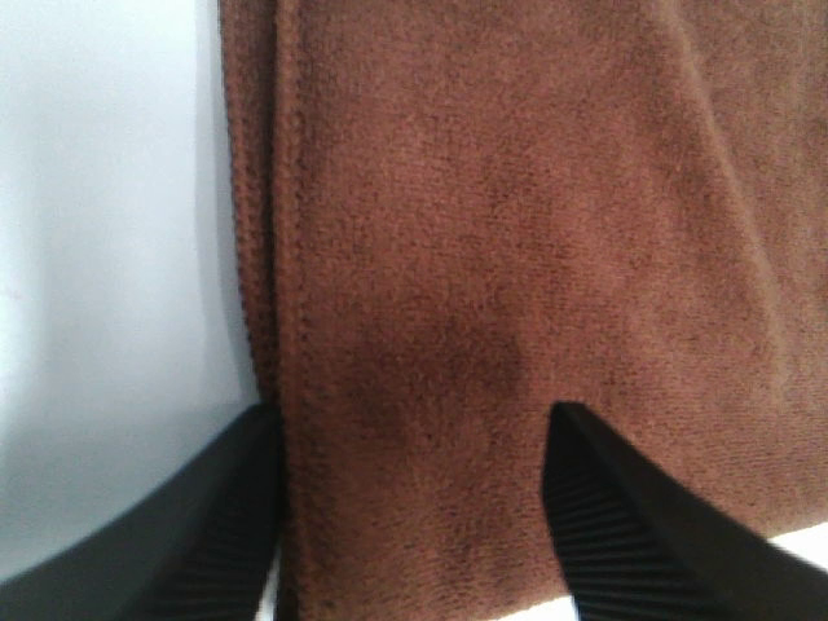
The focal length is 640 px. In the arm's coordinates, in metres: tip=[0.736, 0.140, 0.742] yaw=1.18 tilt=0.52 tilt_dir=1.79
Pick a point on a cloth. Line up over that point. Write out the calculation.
Cloth: at (510, 207)
Spot straight below the gripper: (380, 428)
Error right in the image ~ 0.033 m
Error up in the image ~ 0.047 m
Image right, in the arm's axes = (cos(yaw), sin(yaw)) = (cos(1.18), sin(1.18)) = (0.381, 0.925)
Image up, in the arm's axes = (-sin(yaw), cos(yaw)) = (-0.925, 0.381)
Move = error right * image right + error up * image up = 0.033 * (0.381, 0.925) + 0.047 * (-0.925, 0.381) = (-0.031, 0.048) m
Target = tip + move = (0.736, 0.140) + (-0.031, 0.048) = (0.705, 0.188) m
Distance to move = sqrt((-0.031)**2 + 0.048**2) = 0.057 m
Lined up to begin with (within 0.02 m)? 0.057 >= 0.02, so no
